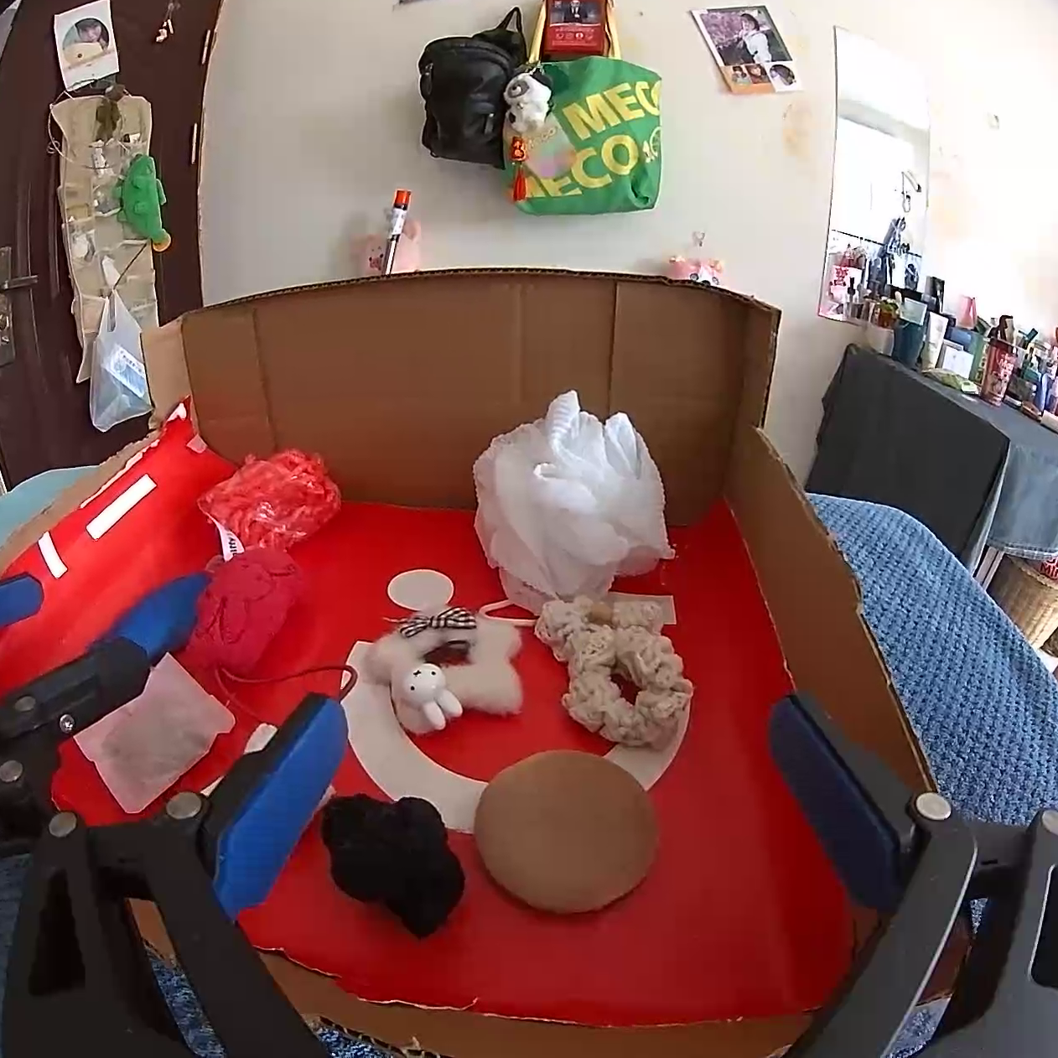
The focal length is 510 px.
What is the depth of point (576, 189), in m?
0.876
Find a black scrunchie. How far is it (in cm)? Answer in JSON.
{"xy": [392, 858], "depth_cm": 10.4}
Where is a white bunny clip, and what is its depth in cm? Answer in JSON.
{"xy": [445, 668], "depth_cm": 18.0}
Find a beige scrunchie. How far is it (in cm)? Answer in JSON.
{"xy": [623, 668], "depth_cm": 18.1}
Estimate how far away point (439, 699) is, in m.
0.166
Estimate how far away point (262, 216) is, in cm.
102.3
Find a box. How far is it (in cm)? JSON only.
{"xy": [798, 572], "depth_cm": 16.7}
